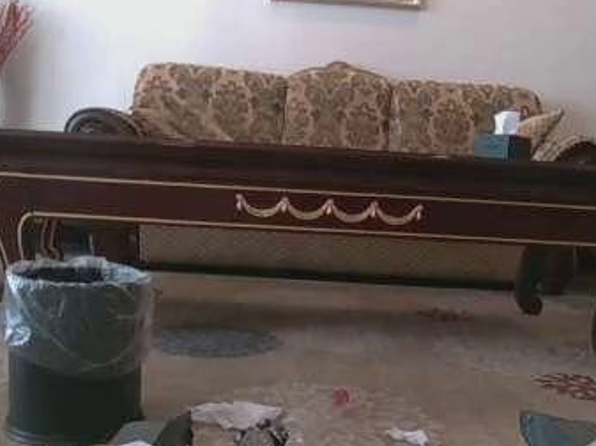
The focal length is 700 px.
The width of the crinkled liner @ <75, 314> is 9.2 inches.
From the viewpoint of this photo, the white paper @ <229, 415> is 48.4 inches away.
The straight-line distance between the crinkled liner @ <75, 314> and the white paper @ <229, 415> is 13.1 inches.
